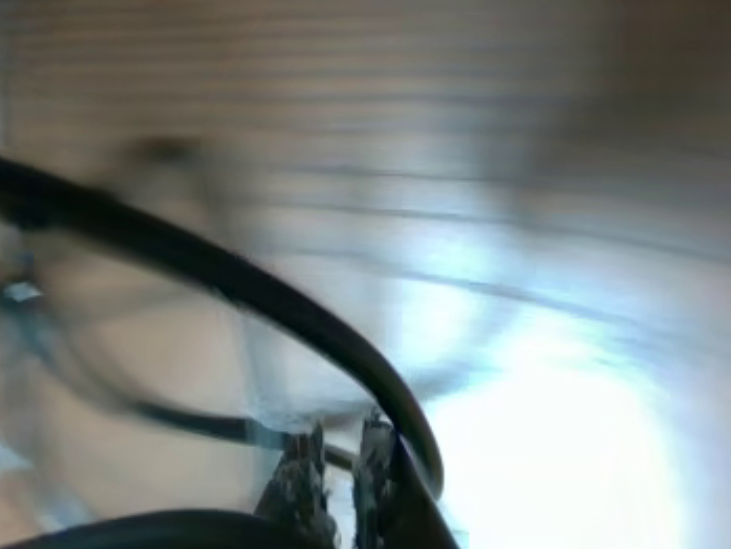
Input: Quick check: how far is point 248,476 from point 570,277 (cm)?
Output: Straight line: 10.2 cm.
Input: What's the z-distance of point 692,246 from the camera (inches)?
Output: 5.0 in or so.
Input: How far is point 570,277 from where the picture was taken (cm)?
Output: 13.7 cm.
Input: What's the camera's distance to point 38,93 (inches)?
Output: Approximately 6.7 in.
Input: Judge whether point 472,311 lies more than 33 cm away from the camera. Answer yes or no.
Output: No.
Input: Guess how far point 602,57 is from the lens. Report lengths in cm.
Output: Maybe 12.2 cm.
